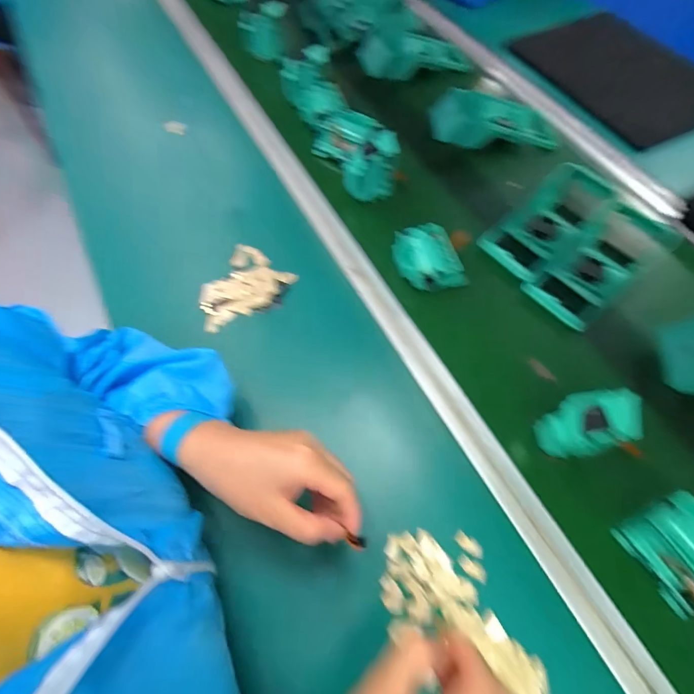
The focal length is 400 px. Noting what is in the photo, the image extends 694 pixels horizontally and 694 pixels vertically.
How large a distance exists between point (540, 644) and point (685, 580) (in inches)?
5.39

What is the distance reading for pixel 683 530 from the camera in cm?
36.5

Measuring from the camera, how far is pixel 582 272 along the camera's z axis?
1.708ft

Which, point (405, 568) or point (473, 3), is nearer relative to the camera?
point (405, 568)

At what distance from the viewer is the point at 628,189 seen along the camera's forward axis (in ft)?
2.011

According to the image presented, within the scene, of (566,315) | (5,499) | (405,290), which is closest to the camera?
(5,499)

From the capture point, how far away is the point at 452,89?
65.7cm

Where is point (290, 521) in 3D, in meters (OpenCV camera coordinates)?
(-0.042, 0.128, 0.296)

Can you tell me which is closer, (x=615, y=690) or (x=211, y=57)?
(x=615, y=690)

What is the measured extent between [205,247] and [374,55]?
630 millimetres

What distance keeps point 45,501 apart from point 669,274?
2.219 feet

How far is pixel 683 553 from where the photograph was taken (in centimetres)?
35.9

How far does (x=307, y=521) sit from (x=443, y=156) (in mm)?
578

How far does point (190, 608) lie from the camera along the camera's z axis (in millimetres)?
263

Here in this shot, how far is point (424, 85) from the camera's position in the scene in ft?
2.361

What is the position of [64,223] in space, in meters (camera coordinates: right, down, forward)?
(-1.320, -0.574, 1.865)

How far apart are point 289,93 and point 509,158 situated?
37.5 cm

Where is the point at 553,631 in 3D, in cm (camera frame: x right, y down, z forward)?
(18.7, 25.7, 36.7)

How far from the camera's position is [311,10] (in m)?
0.829

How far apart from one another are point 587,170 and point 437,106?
0.247m

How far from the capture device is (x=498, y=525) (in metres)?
0.409

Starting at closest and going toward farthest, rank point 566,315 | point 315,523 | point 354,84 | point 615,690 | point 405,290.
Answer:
point 315,523, point 615,690, point 566,315, point 405,290, point 354,84

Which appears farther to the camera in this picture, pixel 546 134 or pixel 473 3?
pixel 473 3
